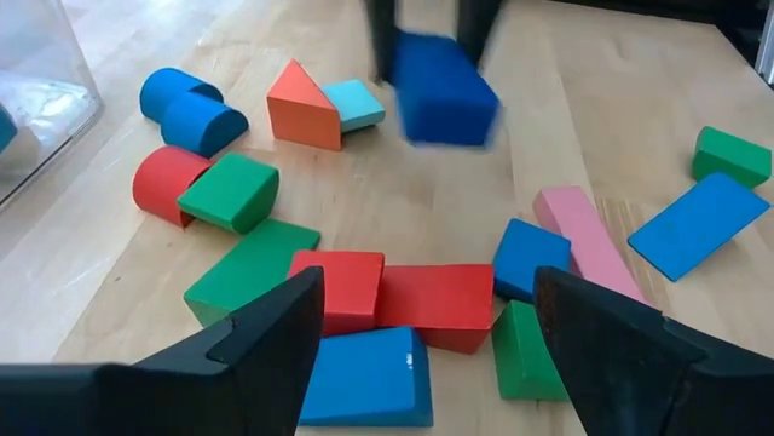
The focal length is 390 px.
three-part fingertip move to the green cube at (230, 199): 0.08 m left, 0.01 m up and 0.07 m forward
the small blue block at (686, 231) lateral position vs fingertips: 0.14 m right
the small blue block at (686, 231) forward separation from the gripper tips along the approach axis: 0.09 m
